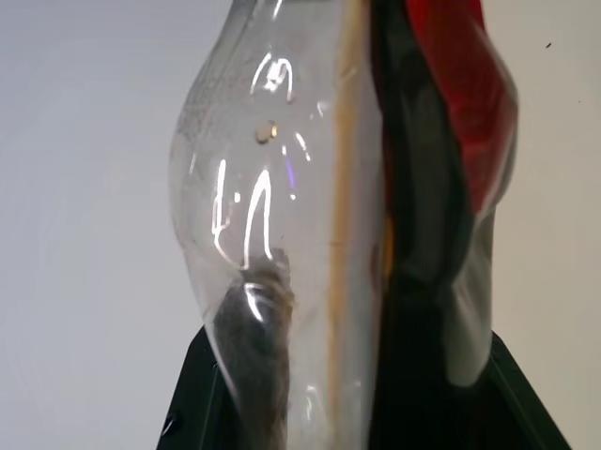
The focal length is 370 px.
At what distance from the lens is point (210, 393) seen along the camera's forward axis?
0.214 feet

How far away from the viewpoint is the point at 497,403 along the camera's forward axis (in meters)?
0.07

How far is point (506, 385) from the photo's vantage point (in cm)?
6.9

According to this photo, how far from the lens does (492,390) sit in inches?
2.67

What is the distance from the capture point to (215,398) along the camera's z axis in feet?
0.21

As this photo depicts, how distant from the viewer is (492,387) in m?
0.07
